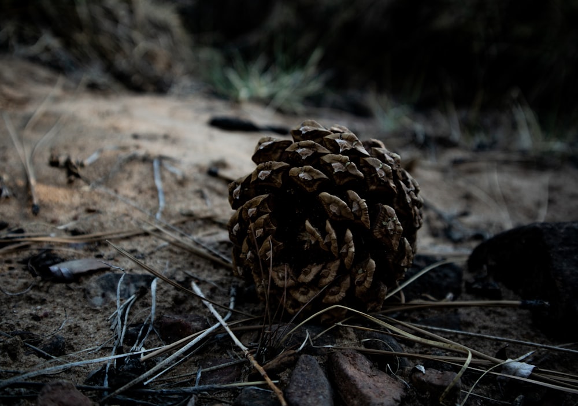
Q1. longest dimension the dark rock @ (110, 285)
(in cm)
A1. 2.6

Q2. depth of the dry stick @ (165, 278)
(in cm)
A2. 17.8

